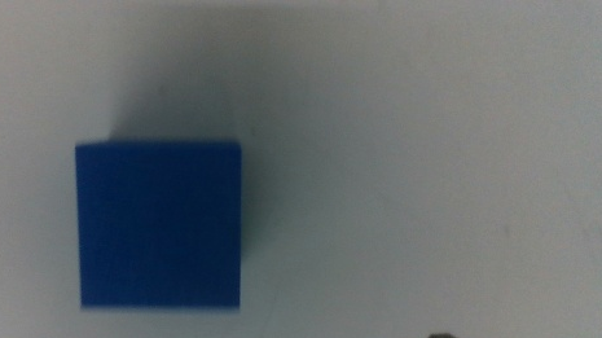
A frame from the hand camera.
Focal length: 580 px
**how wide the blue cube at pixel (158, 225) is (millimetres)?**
Somewhere near 49 millimetres.

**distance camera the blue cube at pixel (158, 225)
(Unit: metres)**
About 0.175 metres.

